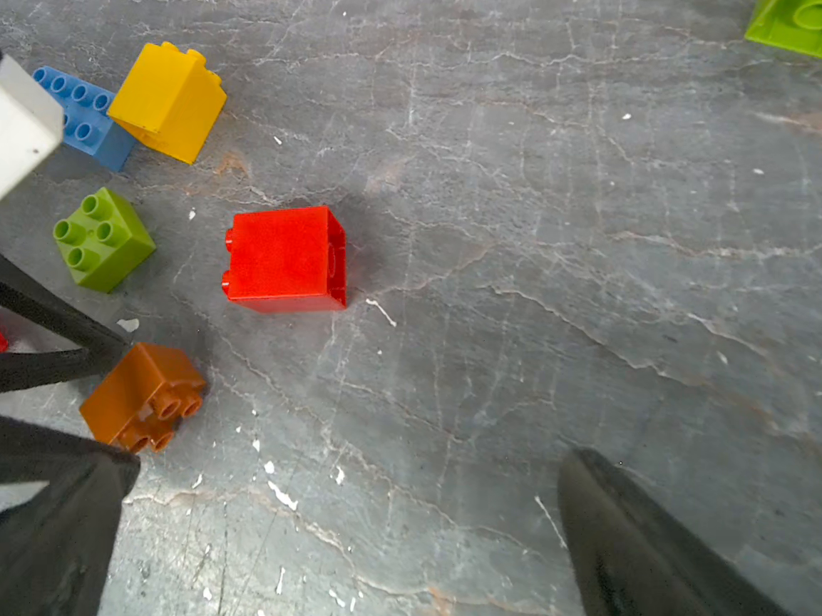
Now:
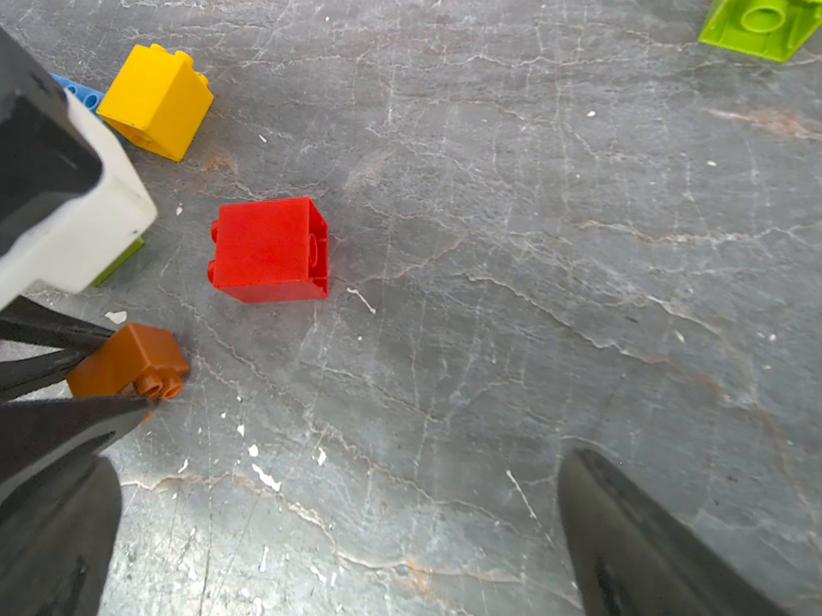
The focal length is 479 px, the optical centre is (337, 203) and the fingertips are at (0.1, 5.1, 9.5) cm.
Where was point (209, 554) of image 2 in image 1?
[224, 573]
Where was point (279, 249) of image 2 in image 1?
[296, 258]
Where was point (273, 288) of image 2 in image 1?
[289, 298]
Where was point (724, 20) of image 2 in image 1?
[774, 15]
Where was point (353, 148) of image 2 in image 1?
[373, 151]
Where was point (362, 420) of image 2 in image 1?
[382, 438]
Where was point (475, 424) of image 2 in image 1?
[502, 446]
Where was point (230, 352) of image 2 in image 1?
[245, 364]
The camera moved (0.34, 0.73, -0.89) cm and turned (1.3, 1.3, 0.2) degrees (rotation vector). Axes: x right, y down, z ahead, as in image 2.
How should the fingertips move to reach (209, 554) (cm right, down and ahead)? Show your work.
Same point in image 1: (224, 573)
Lens distortion: small
Without the rotation = (224, 573) rotated by (-1.3, -1.3, -0.2) degrees = (212, 593)
Shift in y = 593 - 554 = 39 px
Pixels from centre = 593 - 203 = 390 px
Depth = (focal length * move down - pixels from centre * move ahead) / shift = (479 * 0.73 - 390 * (-0.89)) / 39 = (349.67 - (-347.1)) / 39 = 696.77 / 39 = 17.9 cm
Right of the camera ~ -4.8 cm
Down from the camera ~ 12.3 cm
Offset = (right, down, depth) - fingertips = (-4.8, 12.3, 17.9) - (0.1, 5.1, 9.5) = (-4.9, 7.2, 8.4) cm
Between the fingers? no
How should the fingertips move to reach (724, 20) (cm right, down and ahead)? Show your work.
Same point in image 1: (774, 15)
Lens distortion: small
Without the rotation = (774, 15) rotated by (-1.3, -1.3, -0.2) degrees = (750, 30)
Shift in x = 750 - 724 = 26 px
Pixels from centre = 750 - 337 = 413 px
Depth = (focal length * move right - pixels from centre * move ahead) / shift = (479 * 0.34 - 413 * (-0.89)) / 26 = (162.86 - (-367.57)) / 26 = 530.43 / 26 = 20.4 cm
Right of the camera ~ 16.6 cm
Down from the camera ~ -7.3 cm
Offset = (right, down, depth) - fingertips = (16.6, -7.3, 20.4) - (0.1, 5.1, 9.5) = (16.5, -12.4, 10.9) cm
Between the fingers? no
